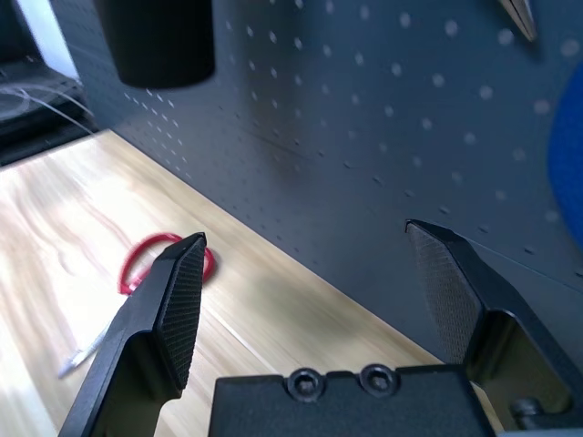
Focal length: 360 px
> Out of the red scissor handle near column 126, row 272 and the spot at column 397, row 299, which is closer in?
the spot at column 397, row 299
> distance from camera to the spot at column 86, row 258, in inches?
13.6 in
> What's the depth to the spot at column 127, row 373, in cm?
7.6 cm
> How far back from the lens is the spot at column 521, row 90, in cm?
15.0 cm
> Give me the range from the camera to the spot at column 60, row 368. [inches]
10.5 in
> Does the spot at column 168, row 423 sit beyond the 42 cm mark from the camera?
no
